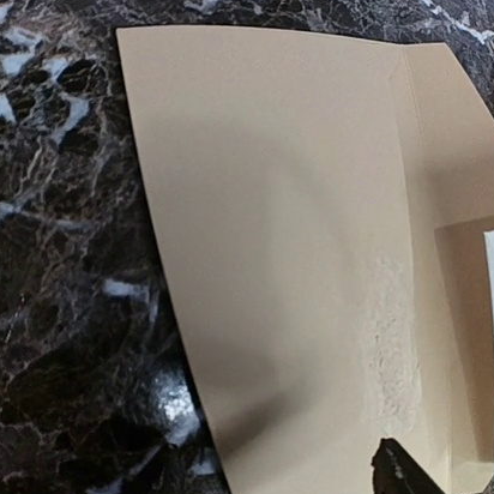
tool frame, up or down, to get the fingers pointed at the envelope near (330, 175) Shift up.
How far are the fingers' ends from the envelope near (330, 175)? Looks like 8.1cm.
